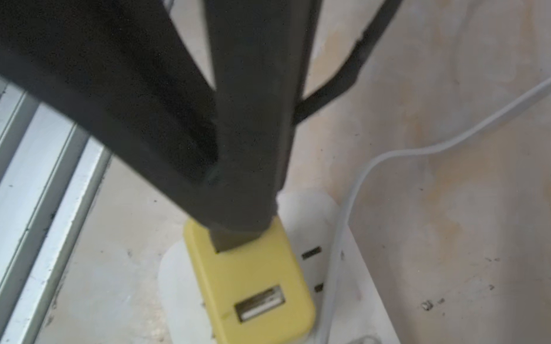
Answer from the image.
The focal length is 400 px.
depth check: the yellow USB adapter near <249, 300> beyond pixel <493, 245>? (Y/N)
N.

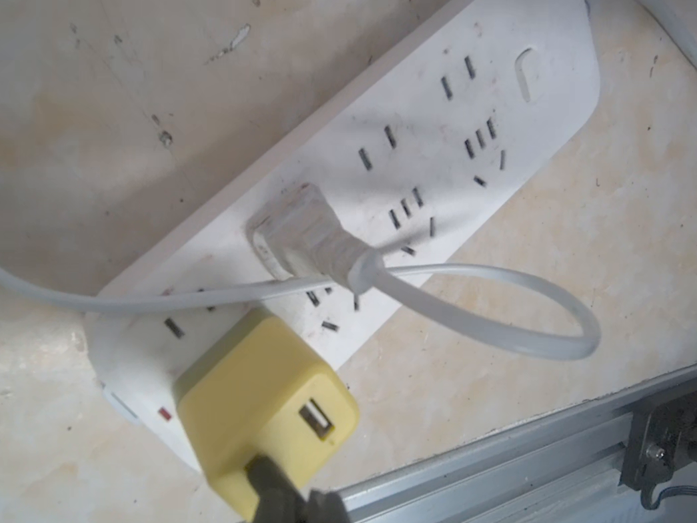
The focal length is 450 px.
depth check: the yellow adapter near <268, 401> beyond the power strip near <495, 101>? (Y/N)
N.

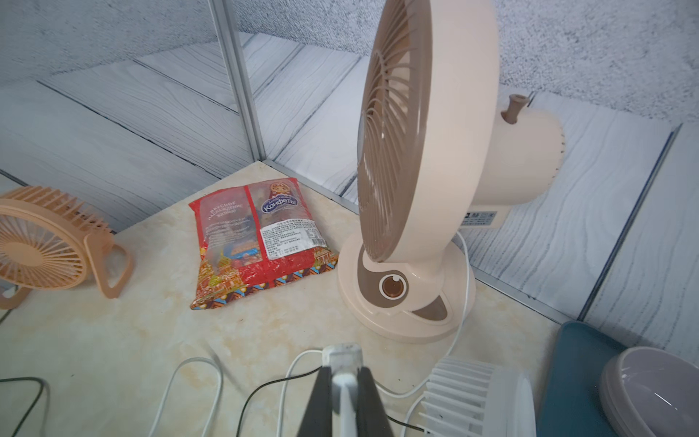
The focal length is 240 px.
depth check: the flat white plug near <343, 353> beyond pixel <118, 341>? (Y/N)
N.

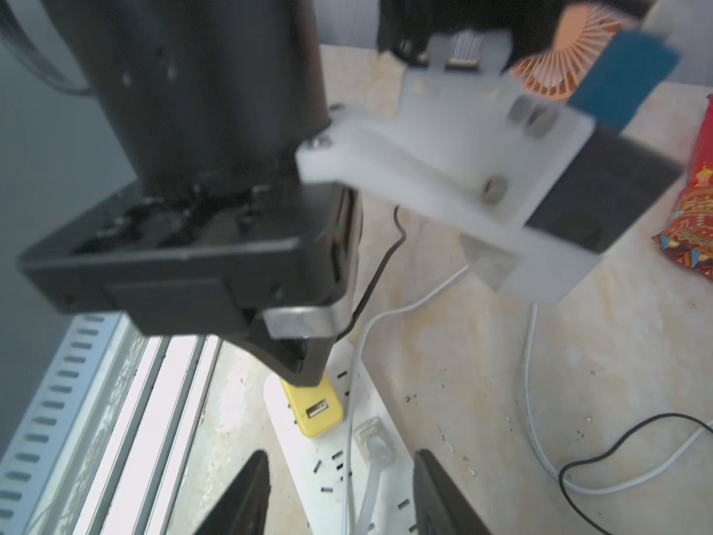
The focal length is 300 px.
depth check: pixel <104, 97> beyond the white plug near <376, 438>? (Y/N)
N.

